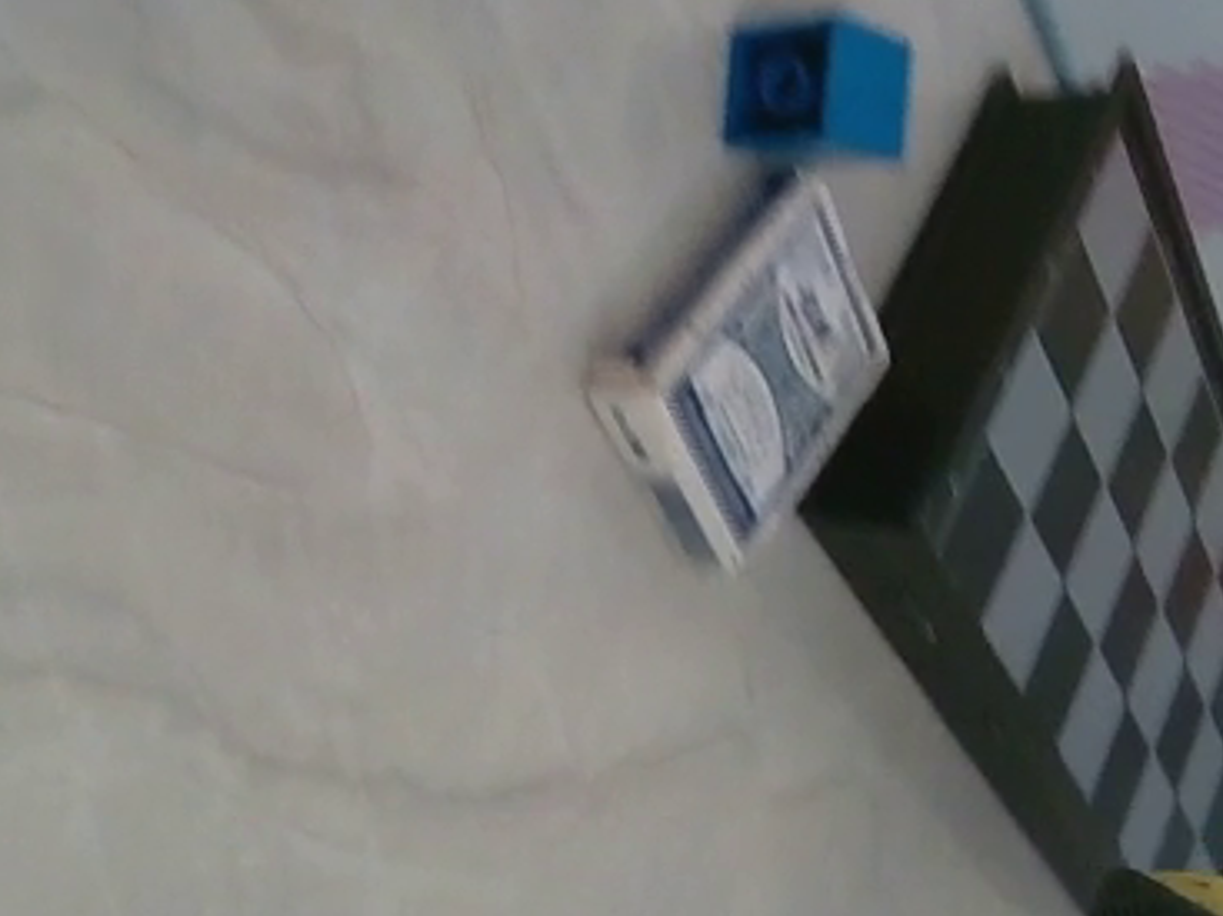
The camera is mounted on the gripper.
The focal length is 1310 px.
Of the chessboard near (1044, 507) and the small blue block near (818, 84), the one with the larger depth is the chessboard.
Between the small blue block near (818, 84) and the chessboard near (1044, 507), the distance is 16.2 cm.
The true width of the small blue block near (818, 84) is 4.6 cm.
